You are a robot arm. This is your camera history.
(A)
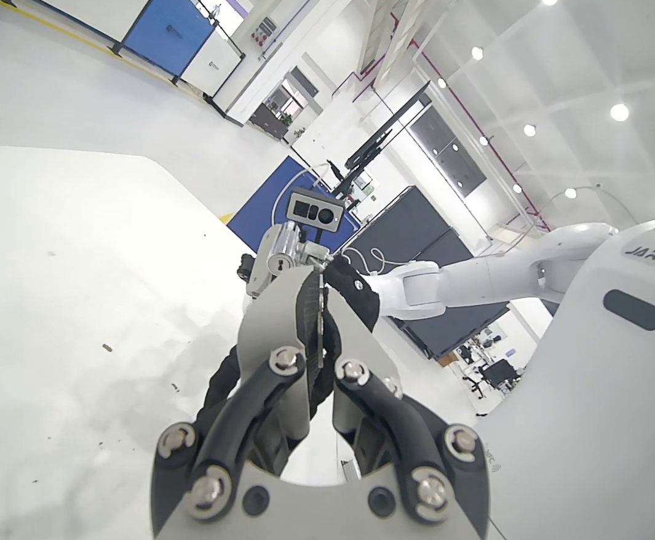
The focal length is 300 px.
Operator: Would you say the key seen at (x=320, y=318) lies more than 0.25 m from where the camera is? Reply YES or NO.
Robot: NO
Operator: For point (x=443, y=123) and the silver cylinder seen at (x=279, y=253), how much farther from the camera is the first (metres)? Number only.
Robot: 6.20
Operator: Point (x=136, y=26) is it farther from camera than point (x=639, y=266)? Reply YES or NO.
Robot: YES
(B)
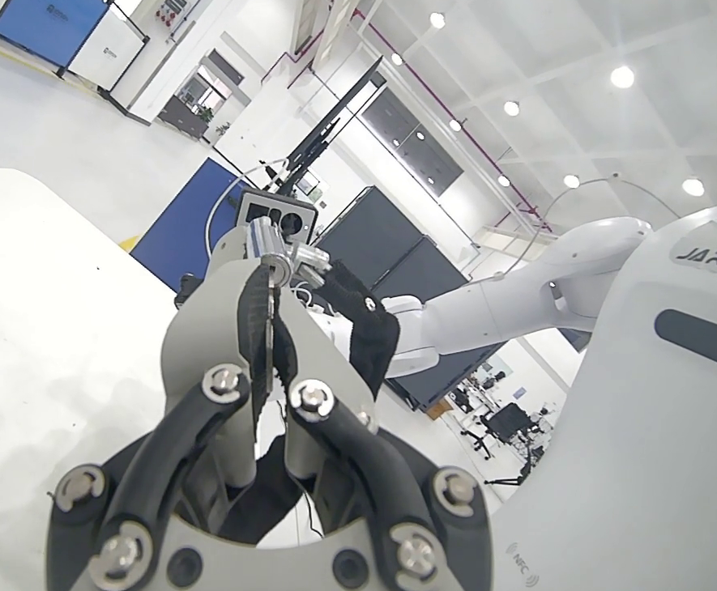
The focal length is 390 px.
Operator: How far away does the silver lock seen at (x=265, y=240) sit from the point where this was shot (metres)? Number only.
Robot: 0.17
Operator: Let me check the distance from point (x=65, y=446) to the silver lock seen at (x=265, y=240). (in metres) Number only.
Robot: 0.28
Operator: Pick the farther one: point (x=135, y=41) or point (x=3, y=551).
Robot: point (x=135, y=41)
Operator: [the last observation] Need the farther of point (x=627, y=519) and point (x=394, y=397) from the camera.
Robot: point (x=394, y=397)
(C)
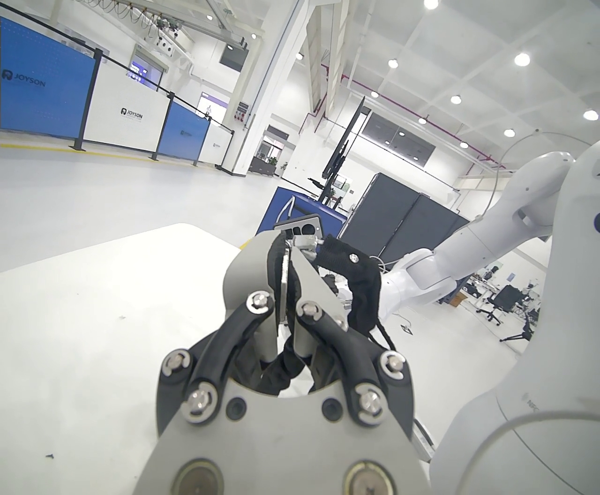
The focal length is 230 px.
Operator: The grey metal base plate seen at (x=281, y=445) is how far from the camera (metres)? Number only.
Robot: 0.05
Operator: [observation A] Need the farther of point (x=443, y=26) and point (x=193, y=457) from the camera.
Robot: point (x=443, y=26)
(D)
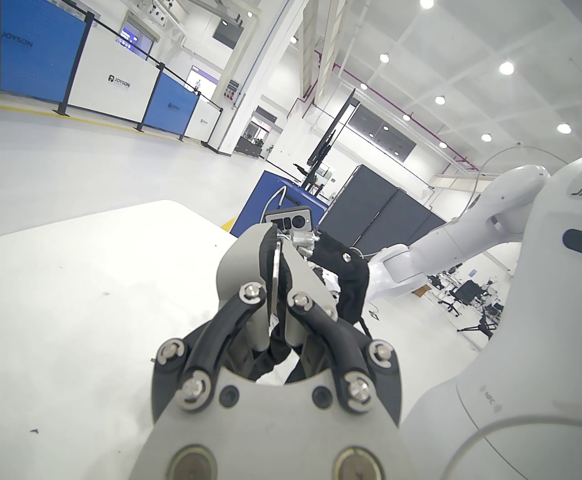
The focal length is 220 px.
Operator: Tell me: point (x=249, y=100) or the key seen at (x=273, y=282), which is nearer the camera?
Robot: key seen at (x=273, y=282)
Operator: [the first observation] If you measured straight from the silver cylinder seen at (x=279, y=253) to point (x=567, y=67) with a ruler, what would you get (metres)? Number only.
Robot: 5.26
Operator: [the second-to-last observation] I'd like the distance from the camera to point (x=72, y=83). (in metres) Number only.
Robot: 2.16
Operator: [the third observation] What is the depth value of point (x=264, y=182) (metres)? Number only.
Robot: 6.34
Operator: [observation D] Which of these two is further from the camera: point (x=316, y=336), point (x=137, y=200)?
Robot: point (x=137, y=200)
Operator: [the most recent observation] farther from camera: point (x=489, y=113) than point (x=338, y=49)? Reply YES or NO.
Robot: NO
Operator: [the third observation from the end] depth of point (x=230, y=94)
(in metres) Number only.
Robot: 6.42
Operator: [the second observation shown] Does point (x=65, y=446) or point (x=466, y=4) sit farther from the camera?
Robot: point (x=466, y=4)
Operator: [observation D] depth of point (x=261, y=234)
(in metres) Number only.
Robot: 0.12
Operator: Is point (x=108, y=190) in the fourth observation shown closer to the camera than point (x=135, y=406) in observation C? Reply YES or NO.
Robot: NO
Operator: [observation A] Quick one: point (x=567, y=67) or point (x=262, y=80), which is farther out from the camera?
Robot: point (x=262, y=80)
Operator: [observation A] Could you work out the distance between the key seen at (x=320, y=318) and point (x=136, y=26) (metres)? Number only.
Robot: 4.81
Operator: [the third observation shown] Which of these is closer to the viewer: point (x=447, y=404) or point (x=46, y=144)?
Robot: point (x=447, y=404)
